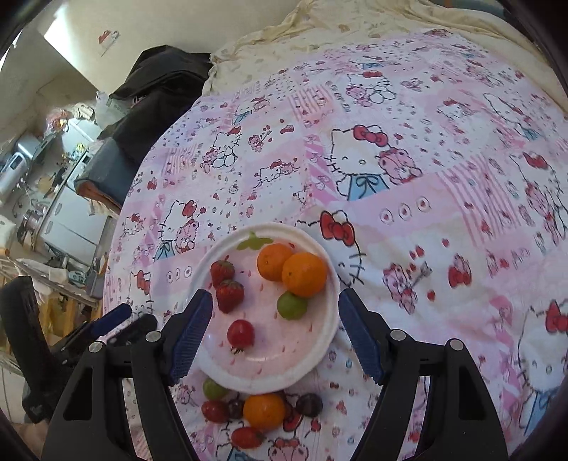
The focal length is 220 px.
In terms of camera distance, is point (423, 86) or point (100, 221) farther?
point (100, 221)

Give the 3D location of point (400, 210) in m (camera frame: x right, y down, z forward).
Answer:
(0.132, -0.027, 0.202)

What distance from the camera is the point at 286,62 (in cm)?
59.5

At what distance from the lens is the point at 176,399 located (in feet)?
0.71

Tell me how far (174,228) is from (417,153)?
397 millimetres

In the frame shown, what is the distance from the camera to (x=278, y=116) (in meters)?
0.40

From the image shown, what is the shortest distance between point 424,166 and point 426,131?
0.07 metres

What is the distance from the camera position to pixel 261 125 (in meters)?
0.41

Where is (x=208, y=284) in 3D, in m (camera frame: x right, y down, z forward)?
(-0.091, 0.067, 0.283)

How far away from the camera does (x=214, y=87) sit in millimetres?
729

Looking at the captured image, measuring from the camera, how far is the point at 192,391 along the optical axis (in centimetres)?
21.8

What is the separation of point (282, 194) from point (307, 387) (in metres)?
0.24

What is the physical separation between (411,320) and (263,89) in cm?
64.3

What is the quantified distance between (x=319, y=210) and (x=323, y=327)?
127 millimetres

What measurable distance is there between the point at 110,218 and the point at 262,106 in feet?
8.56

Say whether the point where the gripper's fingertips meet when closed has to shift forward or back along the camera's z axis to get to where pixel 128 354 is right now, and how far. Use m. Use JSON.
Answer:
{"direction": "back", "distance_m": 0.065}

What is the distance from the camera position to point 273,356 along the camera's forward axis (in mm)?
214

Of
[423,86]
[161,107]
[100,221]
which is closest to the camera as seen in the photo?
[423,86]

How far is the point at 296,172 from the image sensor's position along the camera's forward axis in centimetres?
29.9

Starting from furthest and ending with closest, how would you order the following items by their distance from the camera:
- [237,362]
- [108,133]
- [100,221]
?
[100,221], [108,133], [237,362]

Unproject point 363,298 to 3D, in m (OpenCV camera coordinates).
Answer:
(0.086, 0.061, 0.194)

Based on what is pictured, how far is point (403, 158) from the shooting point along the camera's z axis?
22.3cm

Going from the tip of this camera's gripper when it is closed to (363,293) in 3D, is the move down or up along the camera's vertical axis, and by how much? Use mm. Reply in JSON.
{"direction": "down", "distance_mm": 20}

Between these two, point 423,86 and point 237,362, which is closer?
point 237,362

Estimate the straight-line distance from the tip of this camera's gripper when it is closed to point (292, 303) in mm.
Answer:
87

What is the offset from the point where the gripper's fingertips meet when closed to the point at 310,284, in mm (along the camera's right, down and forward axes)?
(31, 9, 69)

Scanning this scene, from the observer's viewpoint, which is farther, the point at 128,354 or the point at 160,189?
the point at 160,189
